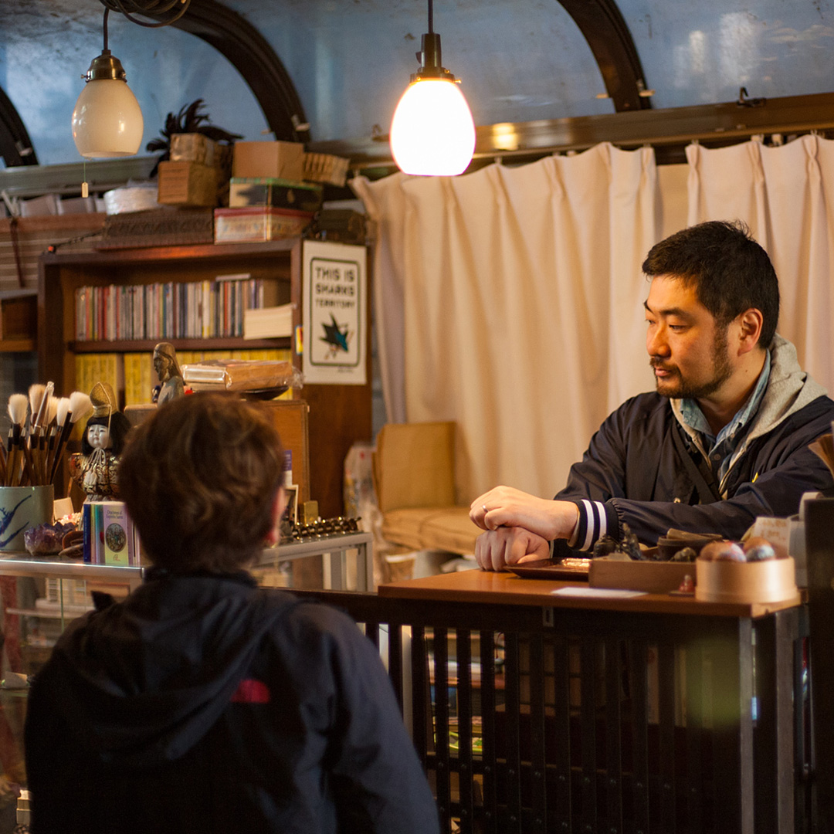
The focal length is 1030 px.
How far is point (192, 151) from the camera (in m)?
4.113
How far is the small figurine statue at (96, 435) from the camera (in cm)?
227.0
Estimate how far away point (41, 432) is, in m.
2.395
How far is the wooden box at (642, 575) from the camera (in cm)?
150.1
